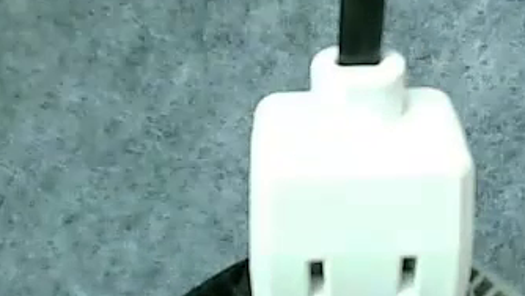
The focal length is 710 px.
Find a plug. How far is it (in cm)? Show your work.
Location: (360, 156)
Opposite edges: (250, 229), (472, 229)
Span in pixels = 472 - 250 = 222 px
True span ~ 3.3 cm
Distance = focal length * true span / span in pixels = 710 * 3.3 / 222 = 10.6 cm
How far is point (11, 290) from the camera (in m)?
0.18
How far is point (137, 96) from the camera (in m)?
0.17
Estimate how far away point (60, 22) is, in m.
0.17
